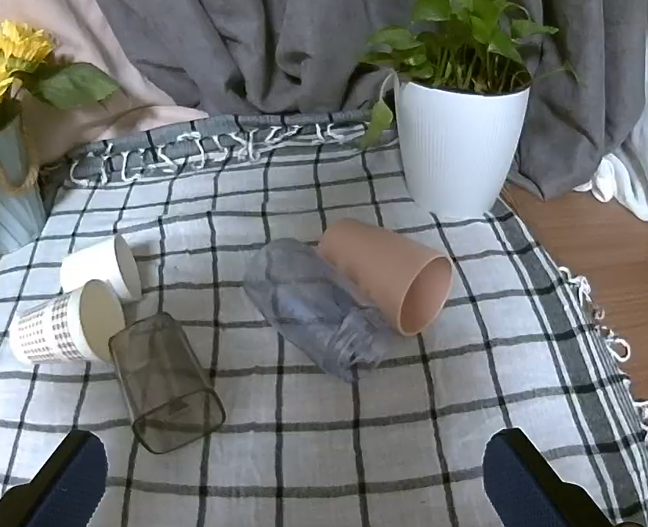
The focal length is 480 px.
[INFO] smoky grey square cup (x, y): <168, 382>
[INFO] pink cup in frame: yes
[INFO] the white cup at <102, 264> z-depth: 40.3 cm
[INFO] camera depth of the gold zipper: not in frame
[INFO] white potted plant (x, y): <457, 150>
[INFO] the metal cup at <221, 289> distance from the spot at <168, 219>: not in this picture
